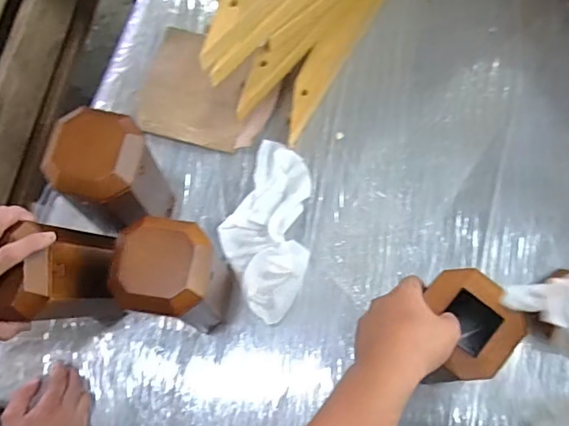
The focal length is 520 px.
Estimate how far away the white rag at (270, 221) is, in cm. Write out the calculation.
Edge pixels: (308, 168), (243, 298)
Real span ≈ 19.6 cm
Span in pixels = √((308 − 243)² + (298 − 168)²) = 145 px
Depth = focal length × real span ÷ span in pixels = 520 × 19.6 ÷ 145 = 70.3 cm
